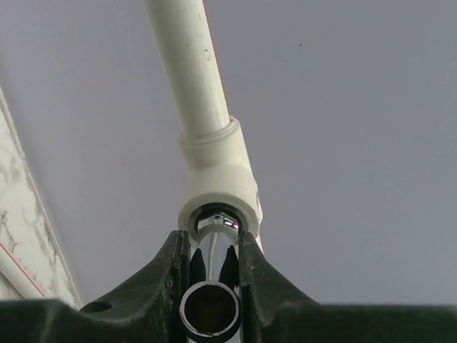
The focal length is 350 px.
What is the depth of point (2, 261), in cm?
50.1
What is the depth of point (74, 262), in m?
0.67
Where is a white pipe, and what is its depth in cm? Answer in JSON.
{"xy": [177, 18], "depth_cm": 13.4}
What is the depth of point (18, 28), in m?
0.55
